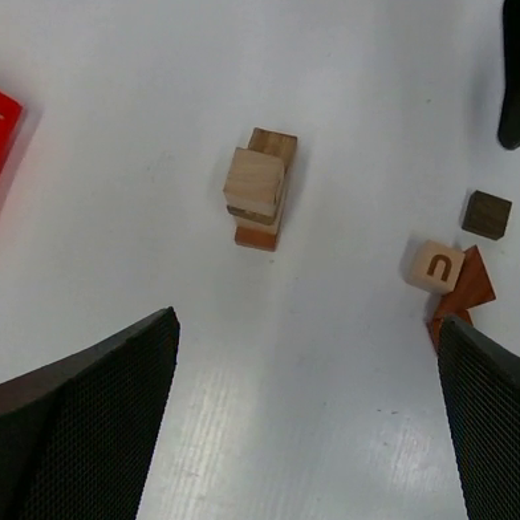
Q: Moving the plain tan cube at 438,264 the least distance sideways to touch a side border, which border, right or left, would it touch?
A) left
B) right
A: B
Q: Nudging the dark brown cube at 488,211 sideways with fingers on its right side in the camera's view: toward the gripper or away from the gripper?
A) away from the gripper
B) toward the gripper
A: B
